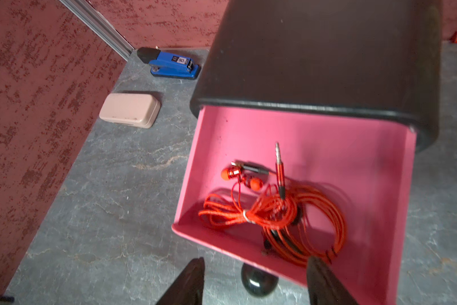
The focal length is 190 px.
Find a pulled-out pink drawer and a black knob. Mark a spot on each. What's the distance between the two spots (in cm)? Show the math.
Pulled-out pink drawer: pixel (351, 155), depth ~ 16.0 cm
Black knob: pixel (259, 282), depth ~ 14.3 cm
Offset across the image ~ 11.8 cm
Depth offset = 16.0 - 14.3 = 1.7 cm
Straight-line distance = sqrt(offset across the image**2 + depth offset**2) = sqrt(11.8**2 + 1.7**2) = 11.9 cm
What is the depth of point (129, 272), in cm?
34.5
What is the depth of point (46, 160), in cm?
50.2
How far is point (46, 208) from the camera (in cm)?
52.2
